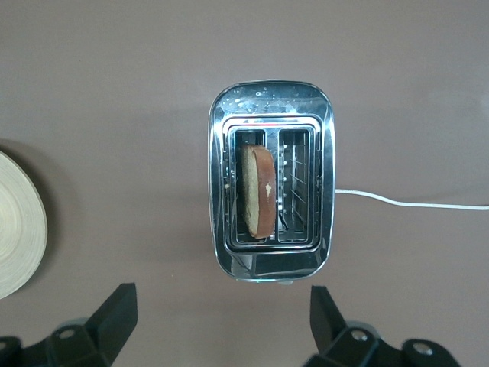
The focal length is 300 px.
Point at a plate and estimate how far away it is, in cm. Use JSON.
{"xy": [23, 214], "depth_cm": 52.7}
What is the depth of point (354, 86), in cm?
52.0
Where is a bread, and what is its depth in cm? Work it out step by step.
Location: (257, 160)
Edges: (257, 146), (260, 238)
Size in pixels = √((260 - 257)² + (238 - 146)²) = 92 px
Real size ≈ 10.3 cm
Distance from the camera = focal length · real size / size in pixels = 300 · 10.3 / 92 = 33.6 cm
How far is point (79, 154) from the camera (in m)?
0.530
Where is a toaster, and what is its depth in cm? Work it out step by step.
Location: (284, 116)
Edges: (271, 80), (271, 280)
Size in pixels = 280 - 80 = 200 px
Real size ≈ 24.5 cm
Distance from the camera = focal length · real size / size in pixels = 300 · 24.5 / 200 = 36.8 cm
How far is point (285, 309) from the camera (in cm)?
57.9
